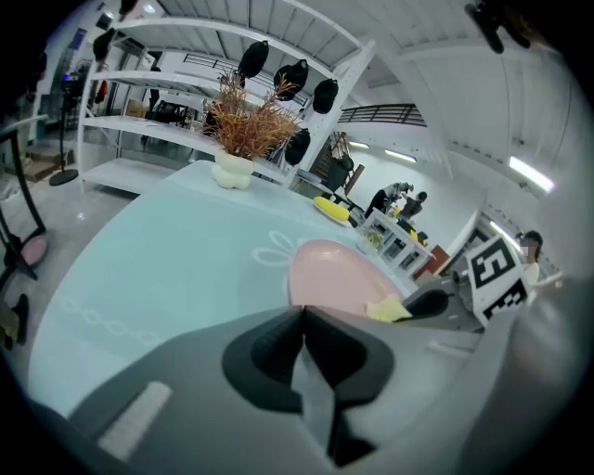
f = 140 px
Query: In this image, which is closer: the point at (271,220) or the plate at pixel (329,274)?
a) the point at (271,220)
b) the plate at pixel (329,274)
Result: b)
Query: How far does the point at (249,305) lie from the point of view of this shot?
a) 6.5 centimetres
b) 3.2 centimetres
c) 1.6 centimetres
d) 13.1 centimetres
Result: d)
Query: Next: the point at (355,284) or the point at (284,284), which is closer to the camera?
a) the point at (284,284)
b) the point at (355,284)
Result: a)
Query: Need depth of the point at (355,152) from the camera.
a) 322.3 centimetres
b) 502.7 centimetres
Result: b)
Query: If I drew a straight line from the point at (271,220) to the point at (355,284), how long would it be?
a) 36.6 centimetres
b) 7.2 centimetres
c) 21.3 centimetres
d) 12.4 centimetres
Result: c)
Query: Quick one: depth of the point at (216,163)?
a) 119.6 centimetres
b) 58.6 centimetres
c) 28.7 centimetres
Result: c)
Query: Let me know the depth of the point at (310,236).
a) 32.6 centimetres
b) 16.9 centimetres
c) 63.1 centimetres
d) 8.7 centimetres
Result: a)
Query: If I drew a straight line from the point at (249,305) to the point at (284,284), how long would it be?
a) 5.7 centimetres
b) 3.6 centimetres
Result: a)
